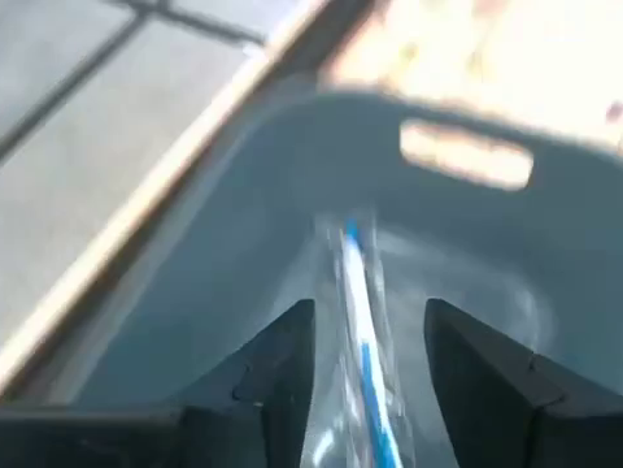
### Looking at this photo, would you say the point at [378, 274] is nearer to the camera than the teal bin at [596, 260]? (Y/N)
N.

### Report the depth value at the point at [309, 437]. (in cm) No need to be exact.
16cm.

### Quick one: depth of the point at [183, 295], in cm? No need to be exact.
14cm.

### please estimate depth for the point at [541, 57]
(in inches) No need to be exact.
10in.

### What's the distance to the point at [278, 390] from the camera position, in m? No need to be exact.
0.06m.

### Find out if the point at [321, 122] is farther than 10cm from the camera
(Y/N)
Y.

